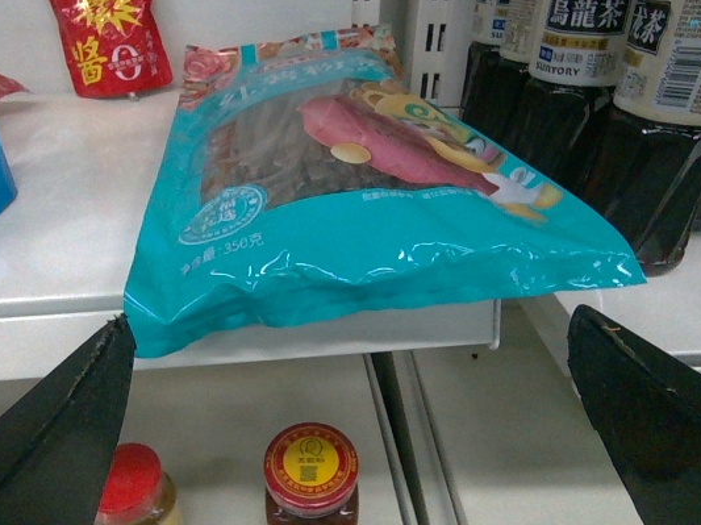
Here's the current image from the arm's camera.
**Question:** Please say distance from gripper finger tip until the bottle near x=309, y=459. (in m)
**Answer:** Around 0.330 m to the bottle near x=309, y=459.

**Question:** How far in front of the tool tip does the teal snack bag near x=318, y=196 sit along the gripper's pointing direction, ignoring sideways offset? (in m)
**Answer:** Approximately 0.131 m.

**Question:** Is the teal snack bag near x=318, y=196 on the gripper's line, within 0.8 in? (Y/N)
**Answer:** N.

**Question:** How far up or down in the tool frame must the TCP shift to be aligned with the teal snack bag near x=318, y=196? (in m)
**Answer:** It's 0.037 m down.

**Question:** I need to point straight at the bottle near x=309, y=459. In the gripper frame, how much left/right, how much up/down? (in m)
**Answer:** The gripper should go 0.001 m left and 0.280 m down.

